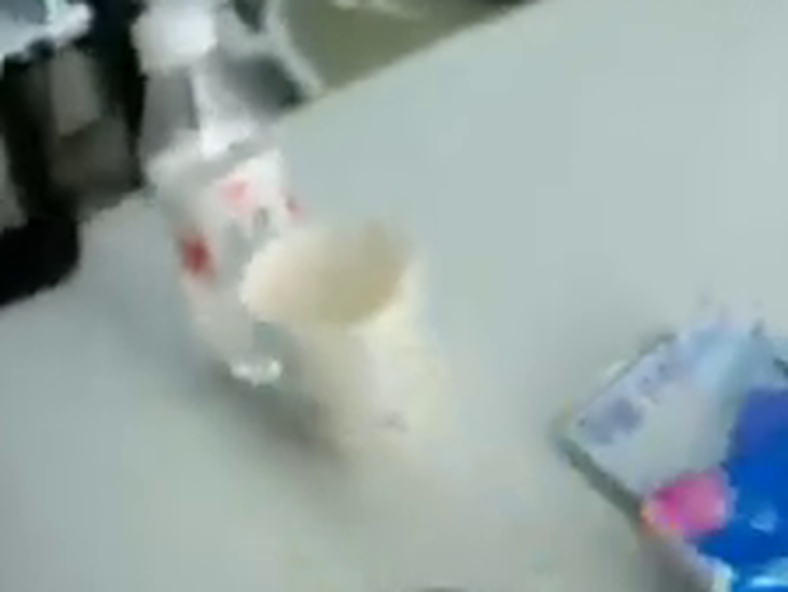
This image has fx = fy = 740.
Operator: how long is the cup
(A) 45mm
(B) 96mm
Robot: B
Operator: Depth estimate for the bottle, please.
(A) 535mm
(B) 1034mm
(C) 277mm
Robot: C
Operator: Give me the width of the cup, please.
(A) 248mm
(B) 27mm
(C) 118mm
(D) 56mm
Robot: D
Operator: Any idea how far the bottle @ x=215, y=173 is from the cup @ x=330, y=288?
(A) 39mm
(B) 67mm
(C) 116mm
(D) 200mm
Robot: B
